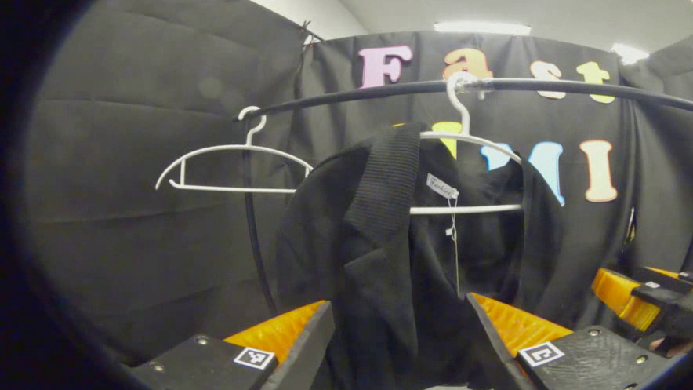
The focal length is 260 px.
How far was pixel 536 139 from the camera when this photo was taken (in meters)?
0.783

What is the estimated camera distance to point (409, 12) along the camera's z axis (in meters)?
2.322

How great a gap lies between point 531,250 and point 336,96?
397mm

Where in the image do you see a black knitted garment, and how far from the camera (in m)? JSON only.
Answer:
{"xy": [395, 259], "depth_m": 0.214}

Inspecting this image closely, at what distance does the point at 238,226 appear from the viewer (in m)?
1.005

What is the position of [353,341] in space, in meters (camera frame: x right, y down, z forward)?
(-0.001, 0.188, 0.238)

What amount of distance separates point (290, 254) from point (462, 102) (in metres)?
1.003

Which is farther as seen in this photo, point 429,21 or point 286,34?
point 429,21

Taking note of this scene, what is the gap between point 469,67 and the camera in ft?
3.048

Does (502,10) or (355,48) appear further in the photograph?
(502,10)

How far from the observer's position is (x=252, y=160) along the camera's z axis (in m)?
1.075

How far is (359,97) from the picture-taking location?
1.174 feet

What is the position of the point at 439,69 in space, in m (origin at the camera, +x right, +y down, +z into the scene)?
(0.427, -0.693, 1.007)

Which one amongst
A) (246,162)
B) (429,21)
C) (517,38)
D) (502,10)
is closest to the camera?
(246,162)

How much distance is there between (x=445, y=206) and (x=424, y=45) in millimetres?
1177

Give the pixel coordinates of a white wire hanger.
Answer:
[466,122]

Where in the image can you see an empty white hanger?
[230,165]

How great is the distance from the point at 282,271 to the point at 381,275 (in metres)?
0.102

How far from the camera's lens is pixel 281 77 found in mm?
1180

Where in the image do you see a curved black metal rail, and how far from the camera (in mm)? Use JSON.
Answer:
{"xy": [560, 88], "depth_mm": 200}

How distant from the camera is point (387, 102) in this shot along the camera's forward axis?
109.9 centimetres
